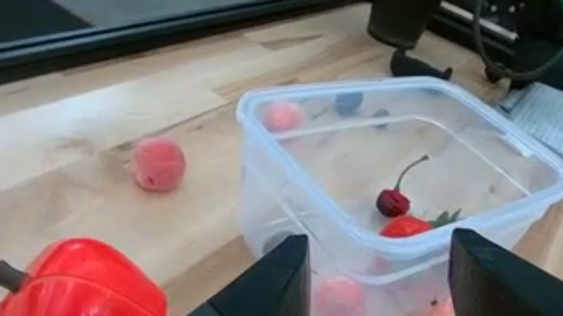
Which direction should the pink berry located at (159, 162) be pushed, away from the camera or toward the camera, so it ends up the same distance from the lens as the red pepper located at (81, 311)?
Toward the camera
If this image were mirrored top-to-bottom, would the dark berry located at (350, 100) then be to the right or left of the red pepper located at (81, 311)?
Right
If a visual-servo error is the red pepper located at (81, 311)'s pixel position minus the dark berry located at (350, 100)'s, does the x part of that error point left or right?
Left
Subtracting the camera distance of the red pepper located at (81, 311) from that of the dark berry located at (350, 100), is the result positive or negative?
Positive
In standard image coordinates, where y grows downward, which of the red pepper located at (81, 311) or the pink berry located at (159, 162) has the smaller y value?
The pink berry
